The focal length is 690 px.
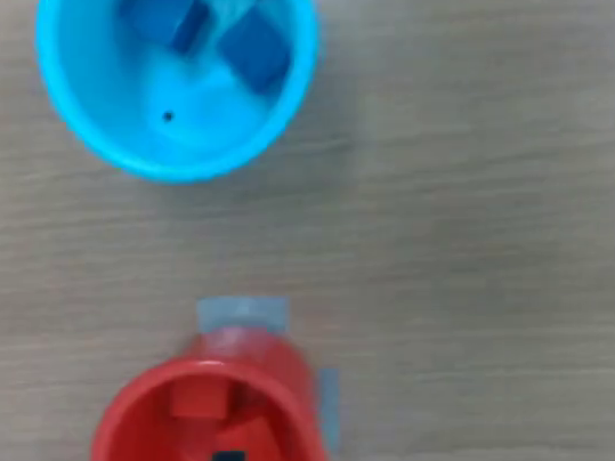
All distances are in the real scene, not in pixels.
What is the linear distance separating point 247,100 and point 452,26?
0.317ft

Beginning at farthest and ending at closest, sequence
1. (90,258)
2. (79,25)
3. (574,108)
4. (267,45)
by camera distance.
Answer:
1. (90,258)
2. (574,108)
3. (267,45)
4. (79,25)

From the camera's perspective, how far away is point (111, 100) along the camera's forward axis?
0.29 metres

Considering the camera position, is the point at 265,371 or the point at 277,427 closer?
the point at 265,371

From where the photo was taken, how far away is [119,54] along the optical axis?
0.978 feet

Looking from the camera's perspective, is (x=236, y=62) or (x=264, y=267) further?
(x=264, y=267)

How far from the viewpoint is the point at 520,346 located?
0.34 m

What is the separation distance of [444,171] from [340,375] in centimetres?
11.2

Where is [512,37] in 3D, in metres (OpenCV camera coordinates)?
(0.090, -0.085, 0.309)

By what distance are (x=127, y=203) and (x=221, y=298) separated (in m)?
0.07

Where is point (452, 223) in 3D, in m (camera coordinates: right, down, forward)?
(0.068, -0.003, 0.326)

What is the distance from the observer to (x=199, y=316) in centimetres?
34.4

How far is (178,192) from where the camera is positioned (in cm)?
33.3

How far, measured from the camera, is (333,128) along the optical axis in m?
0.32

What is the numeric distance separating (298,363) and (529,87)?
0.17 m

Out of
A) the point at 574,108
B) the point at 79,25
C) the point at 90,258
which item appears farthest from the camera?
the point at 90,258

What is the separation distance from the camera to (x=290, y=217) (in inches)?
13.05

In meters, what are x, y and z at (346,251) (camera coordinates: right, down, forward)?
(0.019, 0.010, 0.333)

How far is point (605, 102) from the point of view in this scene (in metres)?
0.31

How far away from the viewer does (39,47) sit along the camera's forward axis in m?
0.25

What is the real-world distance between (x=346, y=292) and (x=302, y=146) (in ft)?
0.24

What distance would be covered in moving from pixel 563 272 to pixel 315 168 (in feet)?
0.41

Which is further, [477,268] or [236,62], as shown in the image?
[477,268]
